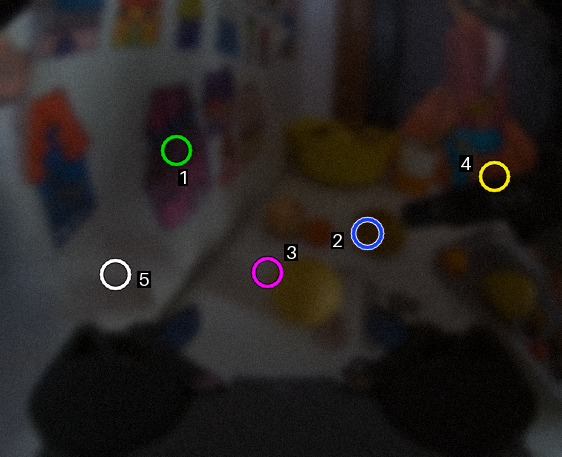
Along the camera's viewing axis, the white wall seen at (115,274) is 0.143 m out.
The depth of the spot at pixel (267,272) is 0.271 m.
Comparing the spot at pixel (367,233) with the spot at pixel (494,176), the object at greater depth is the spot at pixel (494,176).
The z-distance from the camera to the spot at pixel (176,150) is 0.179 m.
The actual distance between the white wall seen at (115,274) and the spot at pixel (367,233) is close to 0.256 m.
